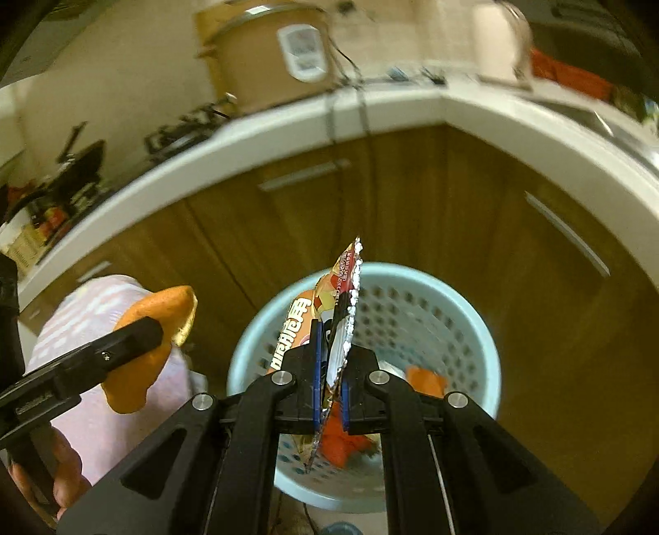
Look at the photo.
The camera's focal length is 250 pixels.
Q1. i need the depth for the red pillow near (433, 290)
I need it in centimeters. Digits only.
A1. no red pillow in view

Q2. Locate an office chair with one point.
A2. can't see any office chair

Q3. Locate the foil snack wrapper and estimate the distance from the camera (centimeters).
A3. (340, 313), 9cm

